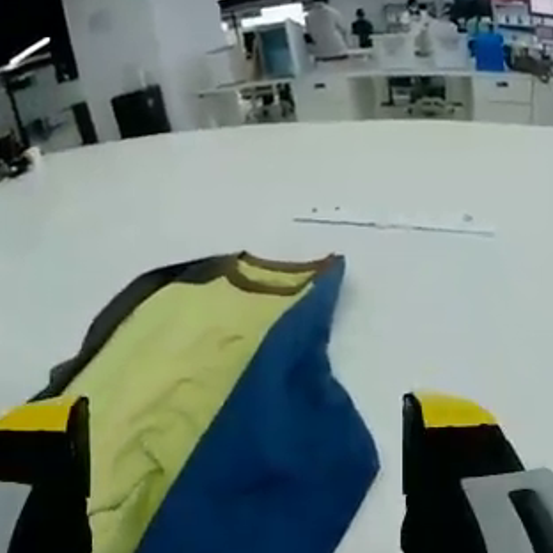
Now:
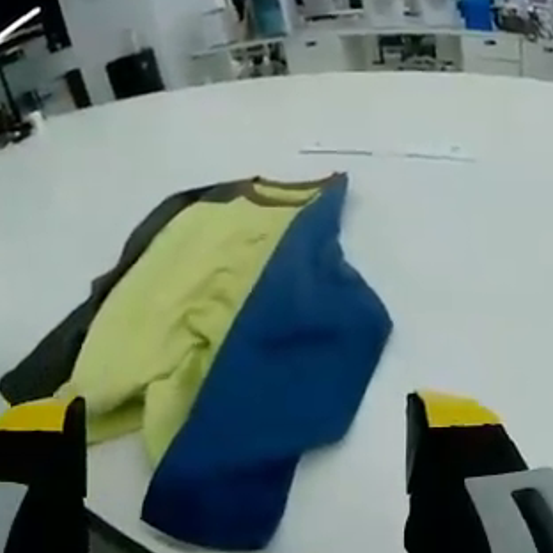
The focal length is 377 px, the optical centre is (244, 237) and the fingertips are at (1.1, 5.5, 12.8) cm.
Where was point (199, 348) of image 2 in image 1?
[152, 476]
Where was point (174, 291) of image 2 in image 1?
[133, 399]
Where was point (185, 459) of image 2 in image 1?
out of view
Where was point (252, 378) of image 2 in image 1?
[213, 518]
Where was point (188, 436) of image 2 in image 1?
out of view
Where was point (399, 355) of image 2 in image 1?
[383, 496]
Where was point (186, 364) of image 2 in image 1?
[136, 495]
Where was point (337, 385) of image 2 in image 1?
[306, 540]
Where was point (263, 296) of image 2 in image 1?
[234, 415]
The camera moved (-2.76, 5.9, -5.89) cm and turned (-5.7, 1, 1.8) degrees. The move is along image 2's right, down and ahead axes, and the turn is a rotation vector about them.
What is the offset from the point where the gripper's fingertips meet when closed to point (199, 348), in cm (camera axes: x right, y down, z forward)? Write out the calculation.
In image 1: (152, 476)
Lens distortion: too large to triangulate
Estimated depth ≈ 30.1 cm
Right of the camera ≈ -3.7 cm
Down from the camera ≈ 9.1 cm
From the fingertips = (right, down, depth) - fingertips = (-3.7, 9.1, 30.1) - (1.1, 5.5, 12.8) = (-4.8, 3.6, 17.3) cm
Would the fingertips close on that exact spot? no
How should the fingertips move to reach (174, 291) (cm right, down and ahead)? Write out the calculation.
In image 1: (133, 399)
Lens distortion: too large to triangulate
Estimated depth ≈ 36.7 cm
Right of the camera = (x - centre x) * depth / focal length = (174 - 244) * 36.7 / 377 = -6.8 cm
Down from the camera = (y - centre y) * depth / focal length = (291 - 237) * 36.7 / 377 = 5.3 cm
From the fingertips = (right, down, depth) - fingertips = (-6.8, 5.3, 36.7) - (1.1, 5.5, 12.8) = (-7.9, -0.2, 23.9) cm
Would the fingertips close on that exact spot? no
